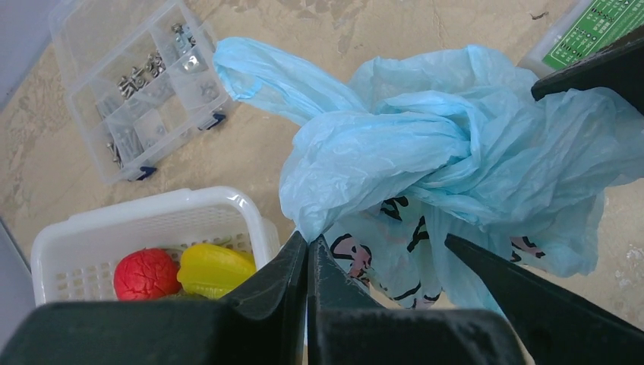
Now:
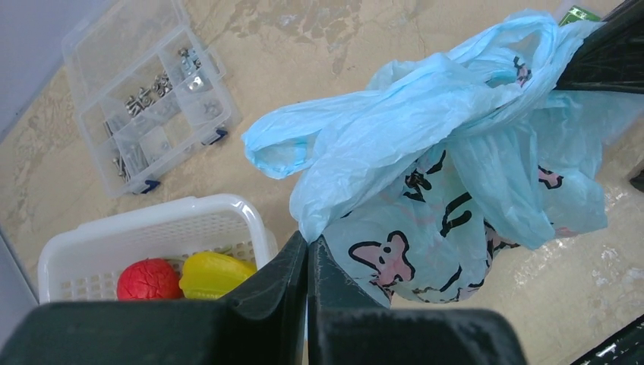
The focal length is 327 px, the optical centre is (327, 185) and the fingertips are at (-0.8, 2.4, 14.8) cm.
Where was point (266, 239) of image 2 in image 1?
[264, 232]
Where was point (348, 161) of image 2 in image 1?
[346, 168]
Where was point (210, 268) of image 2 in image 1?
[209, 260]
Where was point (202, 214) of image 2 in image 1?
[198, 207]
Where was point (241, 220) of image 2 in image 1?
[238, 213]
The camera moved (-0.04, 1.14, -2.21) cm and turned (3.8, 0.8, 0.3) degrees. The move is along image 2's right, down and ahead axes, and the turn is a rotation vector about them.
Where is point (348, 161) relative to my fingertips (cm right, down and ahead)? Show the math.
Match in image 1: (346, 168)
Lens distortion: small
With the camera's turn undone = (346, 168) rotated by (-3.8, -0.8, -0.3) degrees = (341, 190)
Shift in y = 190 - 161 = 29 px
Pixels from centre = 190 - 185 = 5 px
Depth = (focal length * move down - pixels from centre * move ahead) / shift = (327 * 1.14 - 5 * (-2.21)) / 29 = (372.78 - (-11.05)) / 29 = 383.83 / 29 = 13.2 cm
Right of the camera = (x - centre x) * depth / focal length = (348 - 327) * 13.2 / 327 = 0.8 cm
Down from the camera = (y - centre y) * depth / focal length = (161 - 185) * 13.2 / 327 = -1.0 cm
Offset = (right, down, depth) - fingertips = (0.8, -1.0, 13.2) - (-0.8, 2.4, 14.8) = (1.6, -3.4, -1.6) cm
Between the fingers? no
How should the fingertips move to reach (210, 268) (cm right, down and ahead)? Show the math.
Match in image 1: (209, 260)
Lens distortion: small, but the point shifts too little to triangulate reliably
Estimated depth: about 34.2 cm
Right of the camera = (x - centre x) * depth / focal length = (210 - 327) * 34.2 / 327 = -12.2 cm
Down from the camera = (y - centre y) * depth / focal length = (268 - 185) * 34.2 / 327 = 8.7 cm
Offset = (right, down, depth) - fingertips = (-12.2, 8.7, 34.2) - (-0.8, 2.4, 14.8) = (-11.4, 6.3, 19.4) cm
Between the fingers? no
